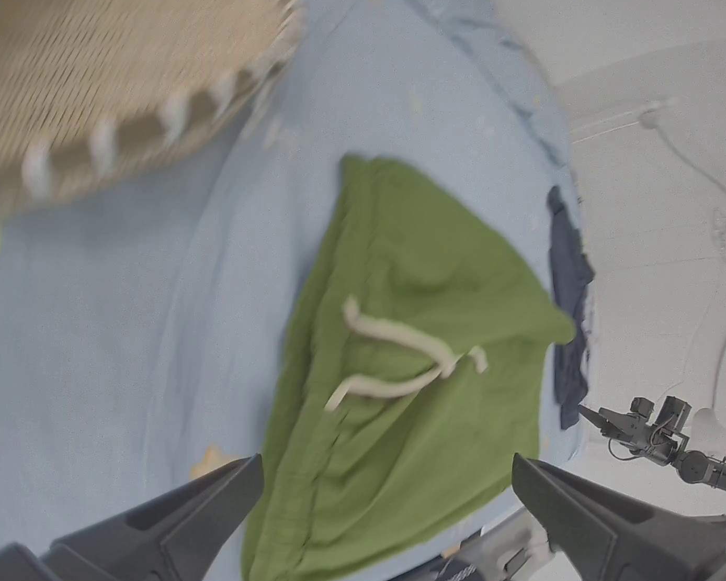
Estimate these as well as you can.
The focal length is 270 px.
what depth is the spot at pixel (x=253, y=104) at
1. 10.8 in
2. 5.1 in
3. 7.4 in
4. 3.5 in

3

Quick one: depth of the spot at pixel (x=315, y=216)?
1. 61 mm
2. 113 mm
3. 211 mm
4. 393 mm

3

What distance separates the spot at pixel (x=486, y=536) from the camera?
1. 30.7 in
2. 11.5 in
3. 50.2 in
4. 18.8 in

2

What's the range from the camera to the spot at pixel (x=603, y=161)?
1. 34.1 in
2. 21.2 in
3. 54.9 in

1

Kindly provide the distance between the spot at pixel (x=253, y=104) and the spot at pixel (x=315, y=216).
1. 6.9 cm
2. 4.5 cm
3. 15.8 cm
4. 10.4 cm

4

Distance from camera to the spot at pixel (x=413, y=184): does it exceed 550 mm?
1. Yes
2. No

2

